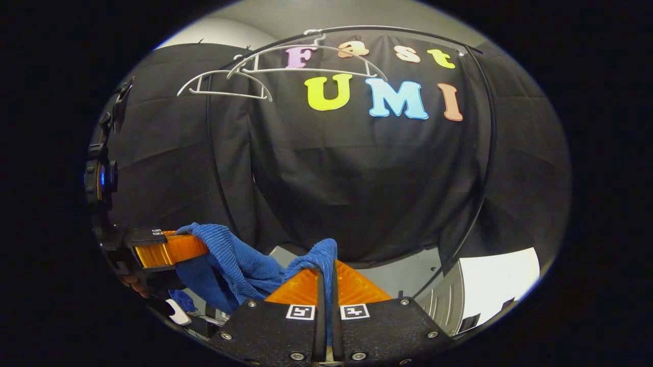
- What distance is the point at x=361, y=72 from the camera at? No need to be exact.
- 30 inches
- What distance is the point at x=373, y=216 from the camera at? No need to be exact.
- 39 inches
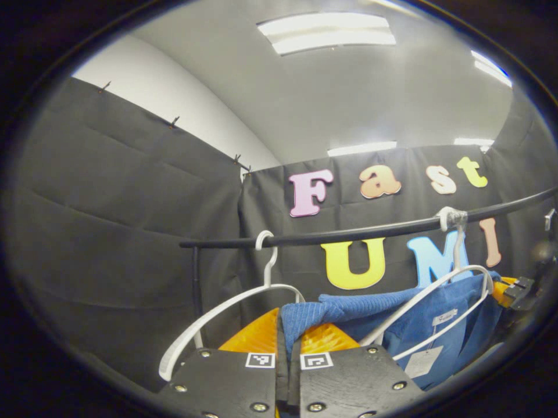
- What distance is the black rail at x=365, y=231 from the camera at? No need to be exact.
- 9 inches
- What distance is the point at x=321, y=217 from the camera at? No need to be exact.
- 39 inches
